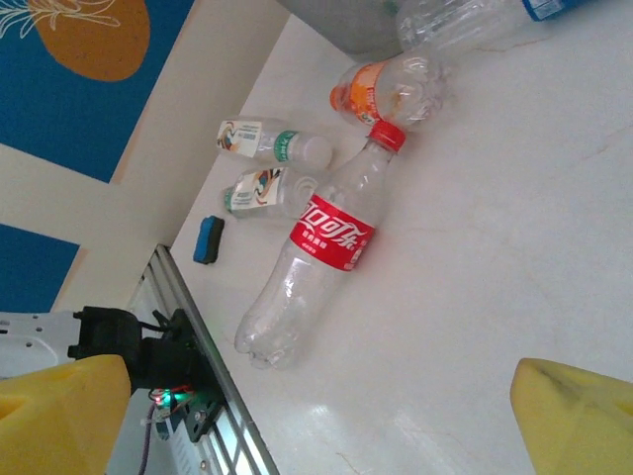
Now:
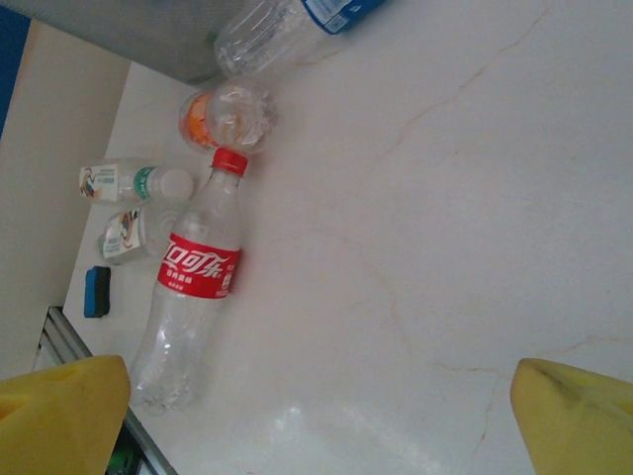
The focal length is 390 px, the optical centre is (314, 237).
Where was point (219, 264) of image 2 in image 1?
[355, 237]
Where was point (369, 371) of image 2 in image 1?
[510, 387]
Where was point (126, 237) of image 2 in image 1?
[261, 193]
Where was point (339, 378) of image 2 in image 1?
[469, 385]
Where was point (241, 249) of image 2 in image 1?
[377, 228]
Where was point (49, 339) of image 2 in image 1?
[153, 273]
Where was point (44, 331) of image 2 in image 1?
[149, 264]
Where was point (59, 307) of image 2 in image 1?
[167, 246]
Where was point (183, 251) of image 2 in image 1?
[324, 216]
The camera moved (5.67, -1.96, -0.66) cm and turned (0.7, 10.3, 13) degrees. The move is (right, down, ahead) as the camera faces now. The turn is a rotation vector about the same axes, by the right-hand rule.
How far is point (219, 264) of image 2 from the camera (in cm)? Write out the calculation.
Same point in image 1: (355, 237)
Lens distortion: small
Corrected for the turn = (355, 237) rotated by (-0.7, -10.3, -13) degrees = (285, 240)
Parallax in x = 285 - 219 = 66 px
Pixels from centre = 285 - 314 = -29 px
Depth = (focal length · move right - pixels from centre · move ahead) / parallax = (390 · 5.67 - (-29) · (-0.66)) / 66 = (2211.3 - 19.14) / 66 = 2192.16 / 66 = 33.2 cm
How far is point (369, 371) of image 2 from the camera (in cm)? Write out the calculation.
Same point in image 1: (510, 387)
Lens distortion: small
Corrected for the turn = (510, 387) rotated by (-0.7, -10.3, -13) degrees = (456, 344)
Parallax in x = 456 - 369 = 87 px
Pixels from centre = 456 - 314 = 142 px
Depth = (focal length · move right - pixels from centre · move ahead) / parallax = (390 · 5.67 - 142 · (-0.66)) / 87 = (2211.3 - (-93.72)) / 87 = 2305.02 / 87 = 26.5 cm
